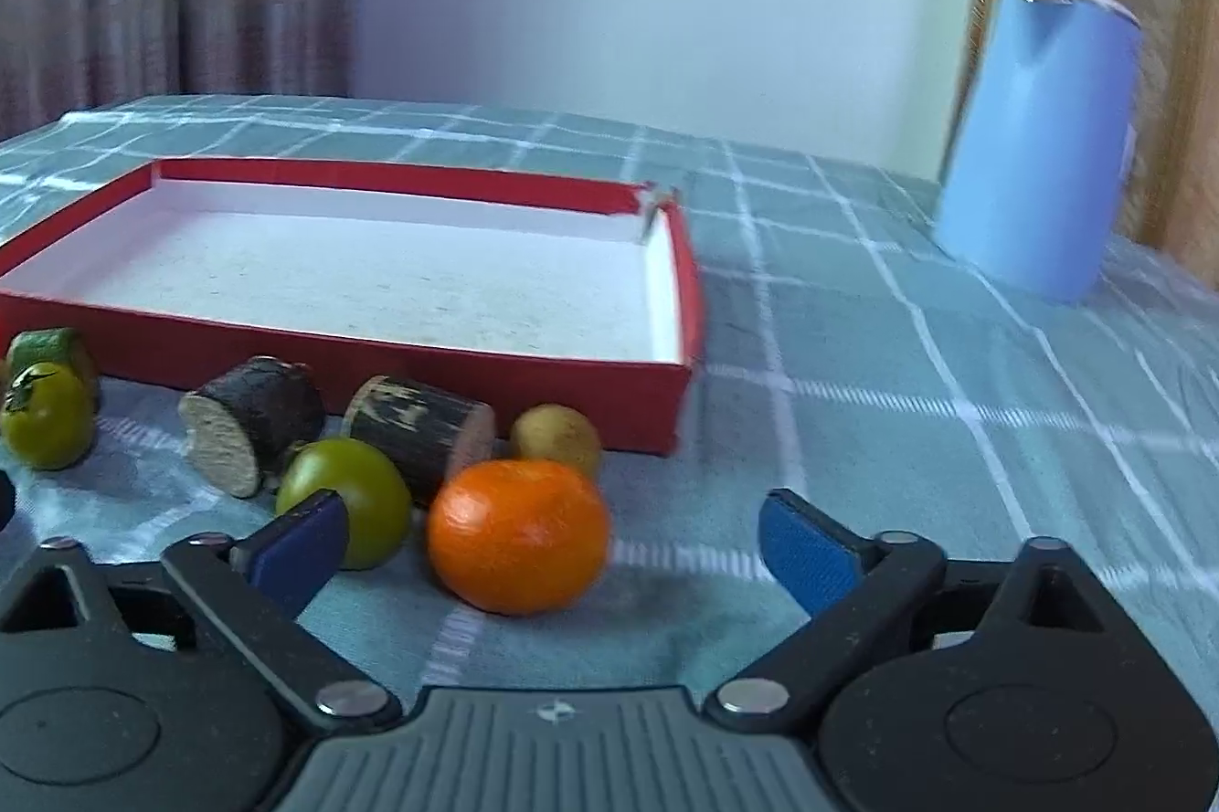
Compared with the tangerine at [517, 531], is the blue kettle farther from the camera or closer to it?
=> Farther.
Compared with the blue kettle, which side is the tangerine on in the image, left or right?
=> Left.
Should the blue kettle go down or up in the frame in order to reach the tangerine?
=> Down.
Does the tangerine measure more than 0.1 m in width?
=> No.
